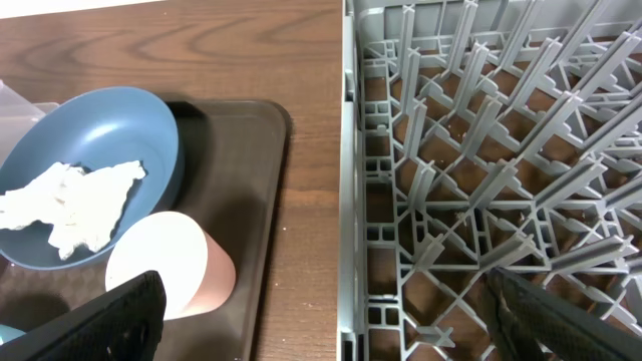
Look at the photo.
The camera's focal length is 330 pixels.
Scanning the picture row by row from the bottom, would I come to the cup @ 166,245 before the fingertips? No.
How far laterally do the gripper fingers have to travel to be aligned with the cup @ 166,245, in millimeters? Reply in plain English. About 109 millimeters to the left.
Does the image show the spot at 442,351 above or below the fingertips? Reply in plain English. The spot at 442,351 appears below the fingertips in the image.
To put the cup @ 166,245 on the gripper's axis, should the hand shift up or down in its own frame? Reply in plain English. Move the gripper down.
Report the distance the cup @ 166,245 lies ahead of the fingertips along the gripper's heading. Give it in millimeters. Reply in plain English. The cup @ 166,245: 118 millimeters.
